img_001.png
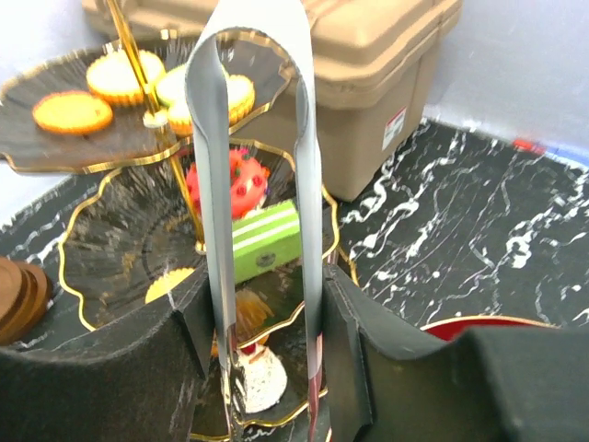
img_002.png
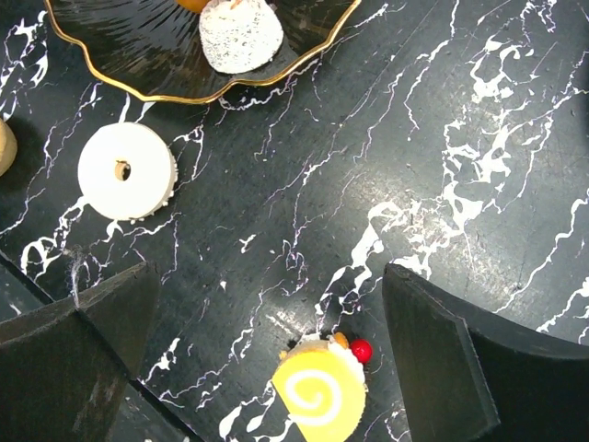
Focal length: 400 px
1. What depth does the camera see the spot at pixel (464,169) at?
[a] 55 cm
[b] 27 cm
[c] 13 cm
b
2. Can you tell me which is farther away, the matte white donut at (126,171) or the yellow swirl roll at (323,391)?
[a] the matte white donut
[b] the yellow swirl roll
a
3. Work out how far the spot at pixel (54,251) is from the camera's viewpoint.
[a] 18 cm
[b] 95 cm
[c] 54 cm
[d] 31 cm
d
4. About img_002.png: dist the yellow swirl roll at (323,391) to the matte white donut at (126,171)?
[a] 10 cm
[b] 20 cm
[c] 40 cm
b
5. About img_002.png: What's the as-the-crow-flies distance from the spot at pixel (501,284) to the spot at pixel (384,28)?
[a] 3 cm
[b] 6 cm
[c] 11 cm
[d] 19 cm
d
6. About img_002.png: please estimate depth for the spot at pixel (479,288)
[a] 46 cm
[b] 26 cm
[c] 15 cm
b
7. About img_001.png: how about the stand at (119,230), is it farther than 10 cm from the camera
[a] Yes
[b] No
a
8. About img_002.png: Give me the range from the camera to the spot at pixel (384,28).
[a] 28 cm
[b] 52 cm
a
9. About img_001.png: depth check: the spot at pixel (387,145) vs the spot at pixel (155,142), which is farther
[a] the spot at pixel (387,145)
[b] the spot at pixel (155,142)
a
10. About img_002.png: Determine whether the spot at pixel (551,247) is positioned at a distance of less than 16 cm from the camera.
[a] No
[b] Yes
a
